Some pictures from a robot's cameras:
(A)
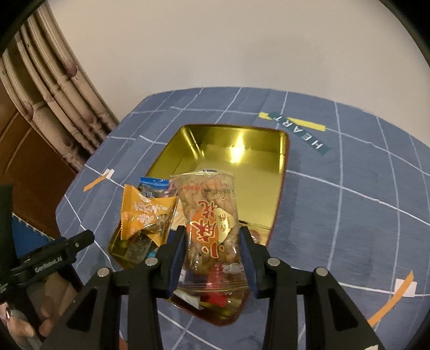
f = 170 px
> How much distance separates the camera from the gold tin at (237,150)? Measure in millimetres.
Roughly 260 mm from the viewpoint.
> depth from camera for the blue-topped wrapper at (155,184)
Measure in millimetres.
Roughly 208 mm.
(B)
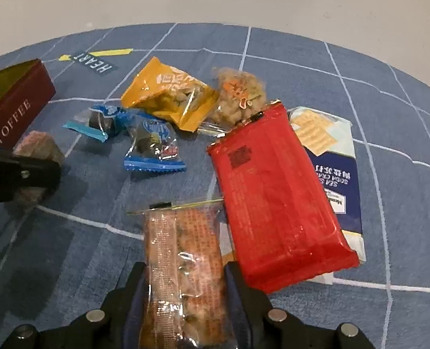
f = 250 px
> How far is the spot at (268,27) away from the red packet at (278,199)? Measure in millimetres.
It comes to 352 mm.
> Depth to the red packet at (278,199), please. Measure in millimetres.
I'd estimate 119 mm.
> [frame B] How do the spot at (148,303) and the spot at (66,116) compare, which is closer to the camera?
The spot at (148,303) is the nearer one.
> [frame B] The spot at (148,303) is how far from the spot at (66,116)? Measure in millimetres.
Approximately 205 mm.
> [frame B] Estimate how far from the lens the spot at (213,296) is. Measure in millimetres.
Roughly 99 mm from the viewpoint.
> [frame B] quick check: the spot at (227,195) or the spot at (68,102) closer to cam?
The spot at (227,195) is nearer.
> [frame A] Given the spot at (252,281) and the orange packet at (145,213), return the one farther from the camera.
The orange packet at (145,213) is farther.
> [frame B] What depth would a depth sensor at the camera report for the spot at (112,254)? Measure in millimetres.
Looks like 126 mm.
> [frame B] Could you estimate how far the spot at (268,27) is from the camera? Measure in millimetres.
Close to 351 mm.
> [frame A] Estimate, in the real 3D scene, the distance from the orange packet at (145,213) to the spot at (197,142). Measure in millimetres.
Just about 164 mm.
